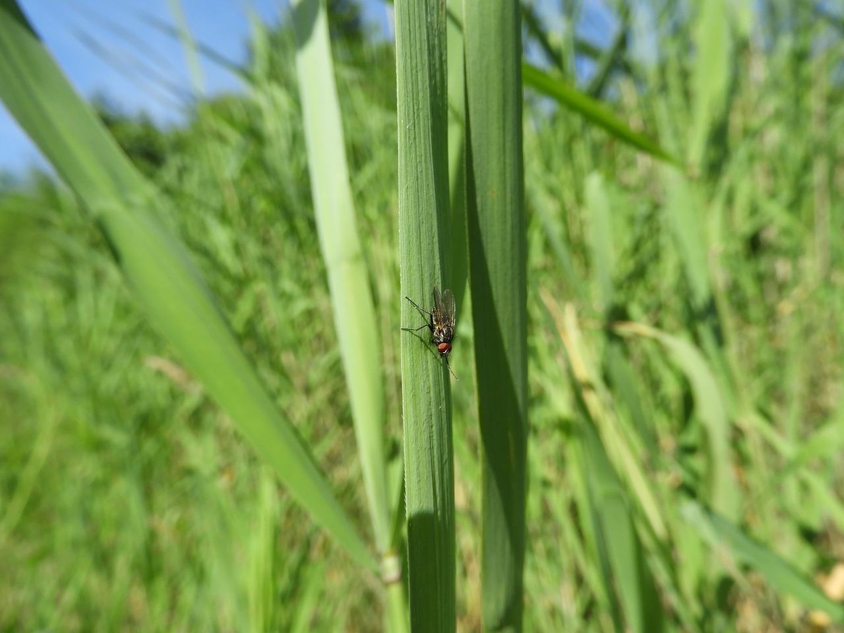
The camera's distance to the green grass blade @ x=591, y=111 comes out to 20.7 cm.
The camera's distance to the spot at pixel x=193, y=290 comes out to 15.7 cm.
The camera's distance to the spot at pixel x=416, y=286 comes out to 12.8 cm.
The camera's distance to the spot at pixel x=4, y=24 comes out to 14.4 cm.
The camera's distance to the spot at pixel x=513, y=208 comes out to 14.3 cm.
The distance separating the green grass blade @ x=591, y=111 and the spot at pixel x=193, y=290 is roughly 10.9 cm.
